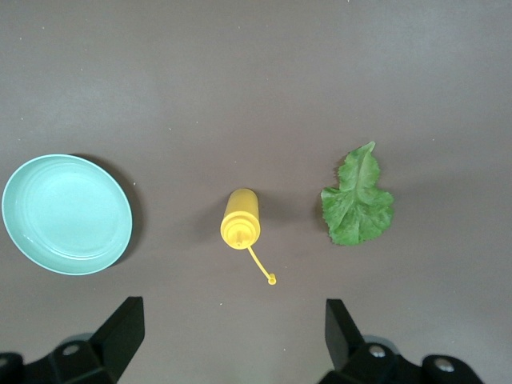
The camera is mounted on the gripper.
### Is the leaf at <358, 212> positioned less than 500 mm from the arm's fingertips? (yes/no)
Yes.

